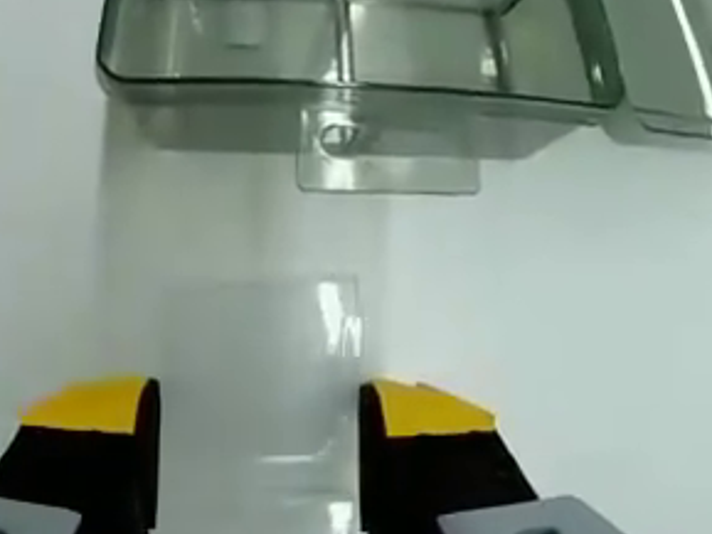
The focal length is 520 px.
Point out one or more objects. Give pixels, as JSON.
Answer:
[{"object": "flat clear divider", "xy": [259, 390]}]

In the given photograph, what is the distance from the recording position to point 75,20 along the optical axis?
12.5cm

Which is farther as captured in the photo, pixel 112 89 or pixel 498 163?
pixel 498 163

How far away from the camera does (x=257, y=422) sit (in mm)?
128

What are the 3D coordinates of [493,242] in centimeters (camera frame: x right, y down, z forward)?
(3.9, -0.6, 14.5)

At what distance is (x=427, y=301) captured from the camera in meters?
0.140

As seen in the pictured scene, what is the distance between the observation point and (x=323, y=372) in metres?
0.133

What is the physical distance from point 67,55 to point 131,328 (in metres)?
0.081

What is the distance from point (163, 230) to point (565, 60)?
114mm

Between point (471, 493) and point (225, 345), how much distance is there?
0.075 metres

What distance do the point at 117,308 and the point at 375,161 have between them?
0.076 metres

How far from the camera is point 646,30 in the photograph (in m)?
0.136

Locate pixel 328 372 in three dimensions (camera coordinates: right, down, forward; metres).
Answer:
(-0.006, 0.027, 0.133)

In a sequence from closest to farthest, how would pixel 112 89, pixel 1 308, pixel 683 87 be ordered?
pixel 112 89, pixel 1 308, pixel 683 87

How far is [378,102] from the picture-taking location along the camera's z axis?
0.093 metres

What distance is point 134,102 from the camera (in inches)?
3.39

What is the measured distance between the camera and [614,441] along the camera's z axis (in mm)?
148

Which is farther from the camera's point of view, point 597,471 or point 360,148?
point 597,471
